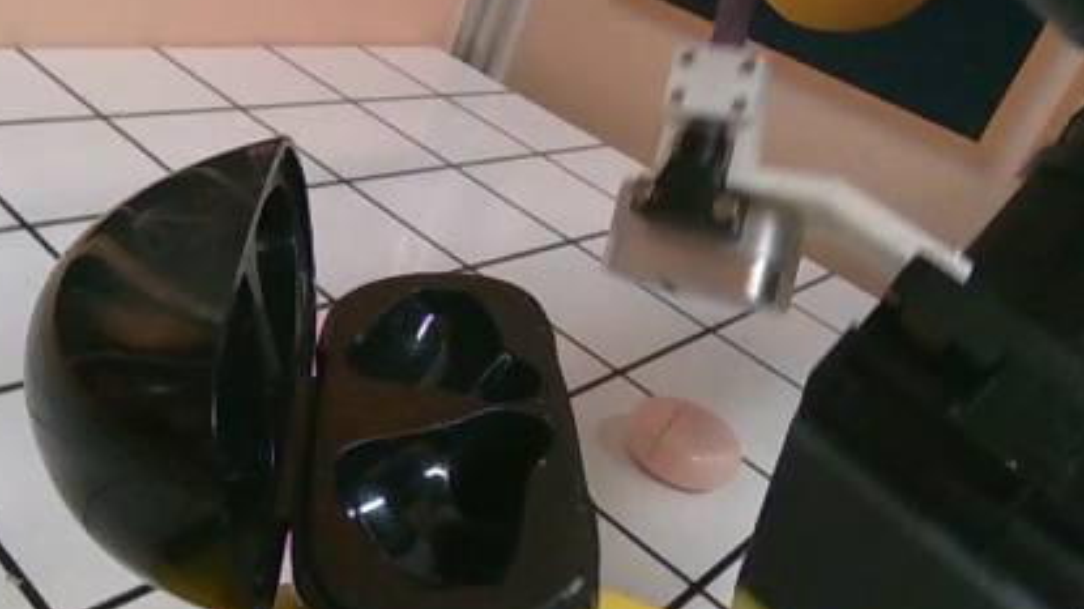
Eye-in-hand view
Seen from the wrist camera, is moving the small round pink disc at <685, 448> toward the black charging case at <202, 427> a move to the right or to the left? Left.
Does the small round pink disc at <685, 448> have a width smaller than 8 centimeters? Yes.
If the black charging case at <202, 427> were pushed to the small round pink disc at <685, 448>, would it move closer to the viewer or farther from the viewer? Farther.
